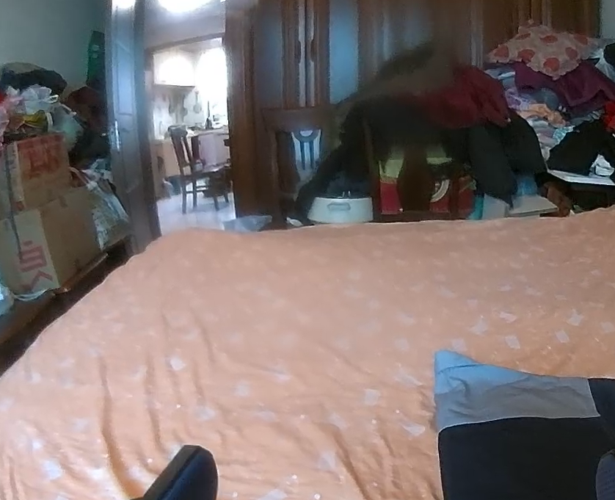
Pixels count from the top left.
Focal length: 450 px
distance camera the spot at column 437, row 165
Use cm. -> 177.3 cm
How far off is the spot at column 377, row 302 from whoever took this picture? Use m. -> 0.837 m
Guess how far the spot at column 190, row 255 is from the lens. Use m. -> 1.194 m
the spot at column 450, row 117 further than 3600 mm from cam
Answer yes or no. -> no
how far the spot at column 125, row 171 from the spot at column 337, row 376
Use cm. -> 227.2 cm
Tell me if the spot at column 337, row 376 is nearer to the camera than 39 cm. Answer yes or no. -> no
